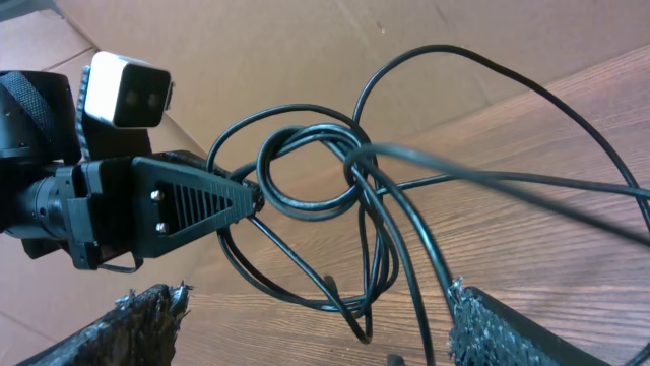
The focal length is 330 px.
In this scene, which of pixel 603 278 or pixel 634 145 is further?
pixel 634 145

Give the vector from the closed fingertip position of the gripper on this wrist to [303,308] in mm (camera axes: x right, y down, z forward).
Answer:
(-32, 178, 457)

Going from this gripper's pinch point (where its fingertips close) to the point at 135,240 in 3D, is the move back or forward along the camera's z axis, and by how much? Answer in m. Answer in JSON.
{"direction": "forward", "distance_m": 0.118}

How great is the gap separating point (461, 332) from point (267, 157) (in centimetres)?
12.7

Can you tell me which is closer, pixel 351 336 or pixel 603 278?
pixel 603 278

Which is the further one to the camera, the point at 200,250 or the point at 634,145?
the point at 200,250

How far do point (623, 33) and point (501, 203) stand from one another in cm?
30.5

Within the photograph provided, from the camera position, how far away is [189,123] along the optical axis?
0.998 meters

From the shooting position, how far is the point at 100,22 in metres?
0.853

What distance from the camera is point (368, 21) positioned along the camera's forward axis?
23.19 inches

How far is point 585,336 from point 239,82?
30.53 inches

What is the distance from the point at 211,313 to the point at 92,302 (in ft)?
1.138

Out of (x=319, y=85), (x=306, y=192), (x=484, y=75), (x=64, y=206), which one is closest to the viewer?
(x=64, y=206)

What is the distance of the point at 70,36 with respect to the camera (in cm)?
93.7

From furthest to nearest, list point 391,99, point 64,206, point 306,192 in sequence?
point 306,192
point 391,99
point 64,206

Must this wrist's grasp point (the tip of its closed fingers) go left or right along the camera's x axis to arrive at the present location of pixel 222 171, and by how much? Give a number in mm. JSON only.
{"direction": "left", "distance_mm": 66}

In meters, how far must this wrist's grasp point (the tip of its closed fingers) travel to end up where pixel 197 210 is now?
0.143

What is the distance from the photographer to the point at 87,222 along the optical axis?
0.189 m

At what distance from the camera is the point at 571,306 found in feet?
0.996

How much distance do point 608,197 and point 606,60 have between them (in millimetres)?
272

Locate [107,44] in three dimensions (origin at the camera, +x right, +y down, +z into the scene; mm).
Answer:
(-592, -377, 899)

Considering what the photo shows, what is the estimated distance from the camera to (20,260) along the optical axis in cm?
76.8

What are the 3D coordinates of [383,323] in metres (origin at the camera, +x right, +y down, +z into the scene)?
(0.079, 0.184, 0.425)

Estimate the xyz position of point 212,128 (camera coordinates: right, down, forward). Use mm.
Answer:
(-323, -155, 972)

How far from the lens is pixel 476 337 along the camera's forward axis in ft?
0.267

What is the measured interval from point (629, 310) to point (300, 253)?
50.4cm

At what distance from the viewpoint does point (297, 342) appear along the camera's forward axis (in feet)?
1.662
